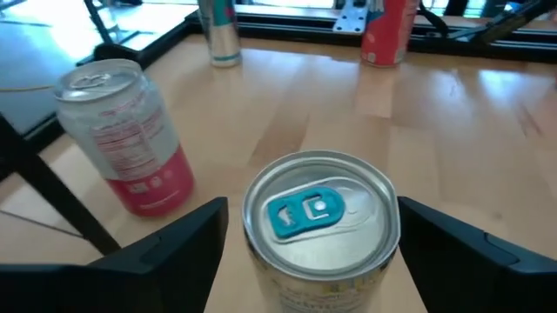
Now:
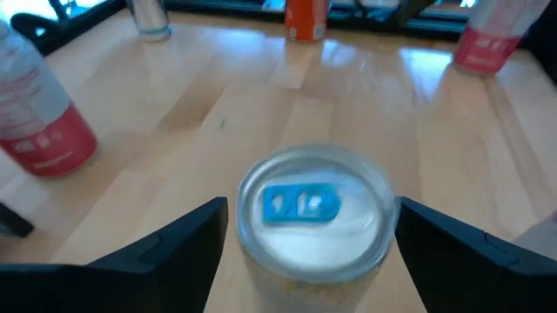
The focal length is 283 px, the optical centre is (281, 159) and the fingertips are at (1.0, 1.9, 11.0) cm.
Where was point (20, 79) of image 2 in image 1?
[147, 120]
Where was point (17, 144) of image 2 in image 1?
[133, 186]
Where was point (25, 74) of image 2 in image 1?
[151, 114]
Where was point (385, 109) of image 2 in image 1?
[492, 140]
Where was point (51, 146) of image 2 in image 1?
[162, 186]
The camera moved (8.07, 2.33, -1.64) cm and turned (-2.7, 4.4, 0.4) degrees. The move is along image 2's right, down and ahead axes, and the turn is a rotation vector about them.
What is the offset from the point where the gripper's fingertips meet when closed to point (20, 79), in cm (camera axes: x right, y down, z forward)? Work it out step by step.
Match in image 1: (147, 120)
Lens distortion: small
Corrected for the turn = (147, 120) rotated by (2.7, -4.4, -0.4) degrees = (118, 105)
Shift in x = 118 - 20 = 98 px
Pixels from centre = 118 - 281 = -163 px
Depth = (focal length · move right - pixels from centre · move ahead) / shift = (283 · 8.07 - (-163) · (-1.64)) / 98 = (2283.81 - 267.32) / 98 = 2016.49 / 98 = 20.6 cm
Right of the camera ≈ -19.2 cm
Down from the camera ≈ -5.9 cm
Offset = (right, down, depth) - fingertips = (-19.2, -5.9, 20.6) - (1.0, 1.9, 11.0) = (-20.2, -7.8, 9.6) cm
Would closing now pinch that exact spot? no
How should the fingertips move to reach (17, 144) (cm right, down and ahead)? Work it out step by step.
Match in image 1: (133, 186)
Lens distortion: small
Corrected for the turn = (133, 186) rotated by (2.7, -4.4, -0.4) degrees = (105, 175)
Shift in x = 105 - 17 = 88 px
Pixels from centre = 105 - 281 = -176 px
Depth = (focal length · move right - pixels from centre · move ahead) / shift = (283 · 8.07 - (-176) · (-1.64)) / 88 = (2283.81 - 288.64) / 88 = 1995.17 / 88 = 22.7 cm
Right of the camera ≈ -21.4 cm
Down from the camera ≈ -1.2 cm
Offset = (right, down, depth) - fingertips = (-21.4, -1.2, 22.7) - (1.0, 1.9, 11.0) = (-22.4, -3.1, 11.7) cm
Would closing now pinch that exact spot? no
